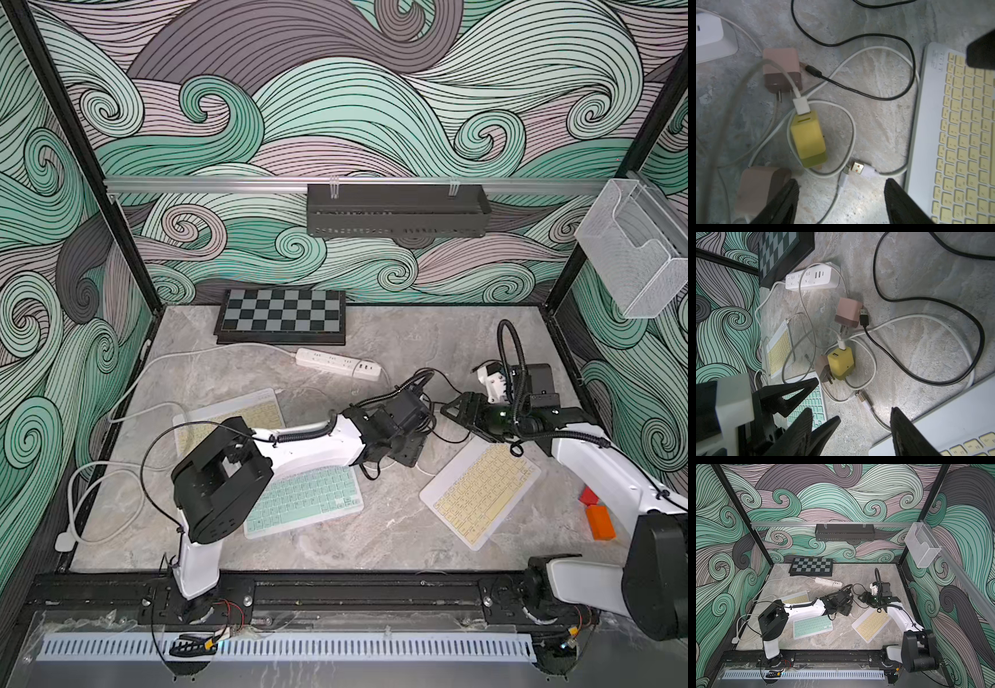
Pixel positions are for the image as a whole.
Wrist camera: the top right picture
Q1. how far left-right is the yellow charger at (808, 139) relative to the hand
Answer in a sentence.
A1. The TCP must translate sideways to align with the yellow charger at (808, 139), by 33 mm left.

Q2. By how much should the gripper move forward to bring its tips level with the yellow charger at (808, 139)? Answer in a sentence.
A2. Along the gripper's pointing direction, the yellow charger at (808, 139) lies ahead of the fingertips by 43 mm.

